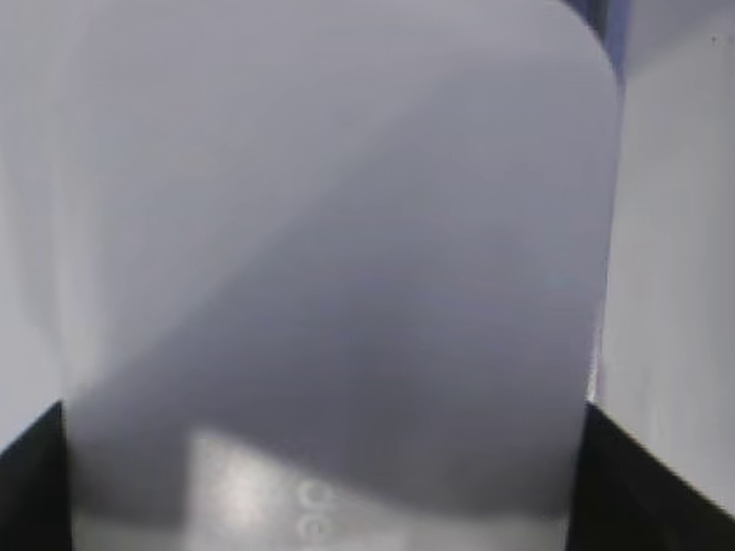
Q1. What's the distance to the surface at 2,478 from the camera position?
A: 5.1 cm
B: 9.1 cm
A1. B: 9.1 cm

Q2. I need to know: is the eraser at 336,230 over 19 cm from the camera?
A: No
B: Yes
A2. A: No

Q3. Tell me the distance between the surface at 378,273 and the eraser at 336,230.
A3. 0.7 cm

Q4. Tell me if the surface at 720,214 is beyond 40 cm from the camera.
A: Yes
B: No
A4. B: No

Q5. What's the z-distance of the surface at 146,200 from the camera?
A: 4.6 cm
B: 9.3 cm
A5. B: 9.3 cm

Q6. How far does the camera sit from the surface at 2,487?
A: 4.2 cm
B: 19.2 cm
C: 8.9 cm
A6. C: 8.9 cm

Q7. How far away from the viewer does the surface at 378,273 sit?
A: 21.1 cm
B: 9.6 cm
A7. B: 9.6 cm

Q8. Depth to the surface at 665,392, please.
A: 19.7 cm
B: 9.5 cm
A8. A: 19.7 cm

